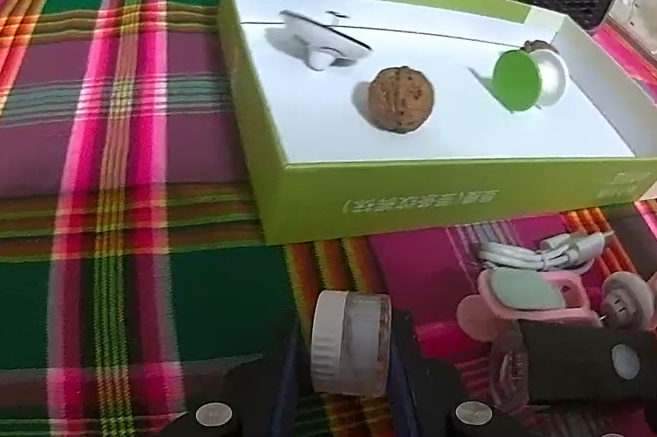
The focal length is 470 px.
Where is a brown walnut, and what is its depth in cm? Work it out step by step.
Pixel: (400, 96)
Opposite edges: (366, 99), (434, 99)
Apparent size = 434 - 366 = 68 px
Physical size ≈ 2.9 cm
Distance = focal length * physical size / apparent size = 470 * 2.9 / 68 = 20.0 cm
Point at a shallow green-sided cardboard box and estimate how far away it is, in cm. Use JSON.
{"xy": [454, 184], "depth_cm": 14.7}
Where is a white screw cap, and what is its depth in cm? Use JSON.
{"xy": [327, 342], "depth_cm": 10.7}
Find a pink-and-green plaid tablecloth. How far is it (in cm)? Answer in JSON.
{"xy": [40, 221], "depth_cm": 13.0}
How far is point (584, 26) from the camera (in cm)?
33.3
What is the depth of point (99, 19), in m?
0.210
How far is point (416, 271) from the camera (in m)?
0.155
